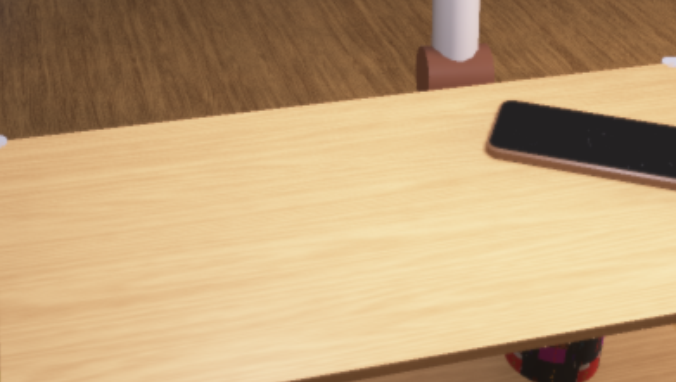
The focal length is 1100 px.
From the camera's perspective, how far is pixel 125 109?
1595mm

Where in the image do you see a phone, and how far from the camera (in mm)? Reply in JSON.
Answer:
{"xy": [609, 147], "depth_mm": 712}

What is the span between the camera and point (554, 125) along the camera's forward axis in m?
0.735

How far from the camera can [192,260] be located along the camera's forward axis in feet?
2.015

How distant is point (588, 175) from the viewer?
0.699 m

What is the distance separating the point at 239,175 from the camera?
0.688 m

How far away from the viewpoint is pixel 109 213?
2.130ft

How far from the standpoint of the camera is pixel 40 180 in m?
0.676

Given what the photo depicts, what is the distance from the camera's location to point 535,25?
6.162 feet
